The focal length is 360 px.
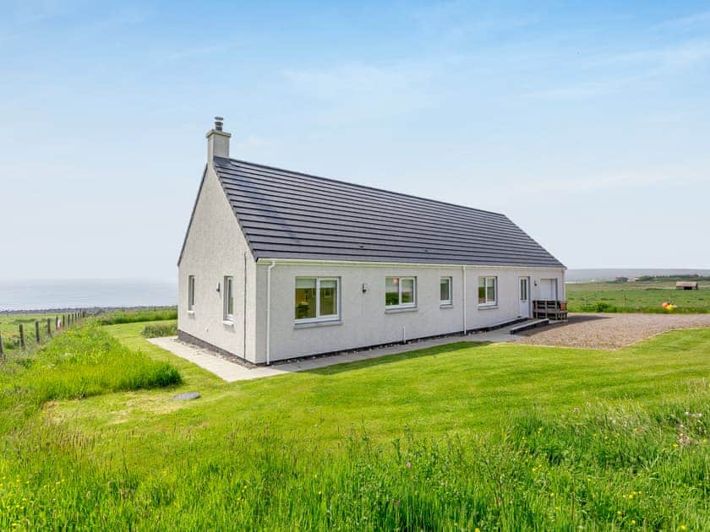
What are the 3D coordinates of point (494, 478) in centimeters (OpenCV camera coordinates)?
(141, 215, 366)

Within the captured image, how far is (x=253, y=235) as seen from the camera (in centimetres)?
1183

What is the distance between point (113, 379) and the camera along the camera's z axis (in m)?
9.16

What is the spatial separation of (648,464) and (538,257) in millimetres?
22316

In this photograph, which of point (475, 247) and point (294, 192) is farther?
point (475, 247)

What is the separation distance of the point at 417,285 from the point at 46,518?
13881 millimetres

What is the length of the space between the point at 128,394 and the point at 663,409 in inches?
429

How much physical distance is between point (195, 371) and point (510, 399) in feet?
29.0

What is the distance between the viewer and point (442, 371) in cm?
995

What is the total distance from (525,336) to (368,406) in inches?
459

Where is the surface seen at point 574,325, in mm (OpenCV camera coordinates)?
(11914, 3237, 19625)

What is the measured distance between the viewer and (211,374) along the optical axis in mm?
10594

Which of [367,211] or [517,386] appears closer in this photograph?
[517,386]

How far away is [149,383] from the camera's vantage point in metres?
9.34

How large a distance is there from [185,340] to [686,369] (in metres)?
17.7

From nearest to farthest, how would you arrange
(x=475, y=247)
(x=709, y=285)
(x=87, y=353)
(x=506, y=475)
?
(x=506, y=475) < (x=87, y=353) < (x=475, y=247) < (x=709, y=285)

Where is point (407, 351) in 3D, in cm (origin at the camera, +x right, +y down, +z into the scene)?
(198, 322, 1356)

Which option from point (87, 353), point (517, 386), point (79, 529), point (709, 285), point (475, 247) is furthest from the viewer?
point (709, 285)

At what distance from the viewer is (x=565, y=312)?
22.1m

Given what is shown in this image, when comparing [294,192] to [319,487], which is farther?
[294,192]

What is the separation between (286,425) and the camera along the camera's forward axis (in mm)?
6496

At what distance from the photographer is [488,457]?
13.7 feet

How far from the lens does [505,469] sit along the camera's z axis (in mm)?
3928
